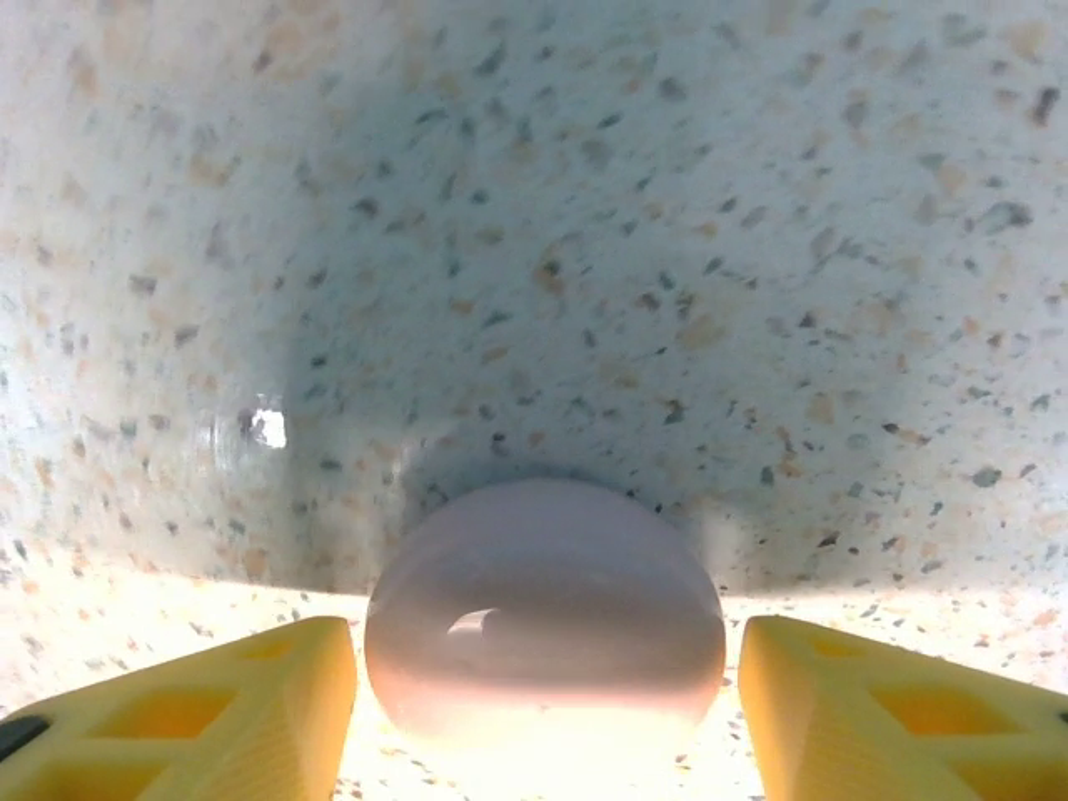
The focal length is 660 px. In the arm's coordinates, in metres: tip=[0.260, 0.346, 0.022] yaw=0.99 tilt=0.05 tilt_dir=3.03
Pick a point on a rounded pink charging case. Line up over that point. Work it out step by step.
Rounded pink charging case: at (543, 584)
Going straight down, the gripper lands at: (546, 649)
Offset right in the picture ≈ 0.000 m
Offset up in the picture ≈ 0.017 m
Picture right, in the arm's axes = (cos(yaw), sin(yaw)) = (cos(0.99), sin(0.99)) = (0.549, 0.836)
Picture up, in the arm's axes = (-sin(yaw), cos(yaw)) = (-0.836, 0.549)
Move = offset right × picture right + offset up × picture up = 0.000 × (0.549, 0.836) + 0.017 × (-0.836, 0.549) = (-0.014, 0.009) m
Target = tip + move = (0.260, 0.346) + (-0.014, 0.009) = (0.246, 0.355) m
Distance to move = √((-0.014)² + 0.009²) = 0.017 m
Lined up to begin with (within 0.02 m)? 0.017 < 0.02, so yes
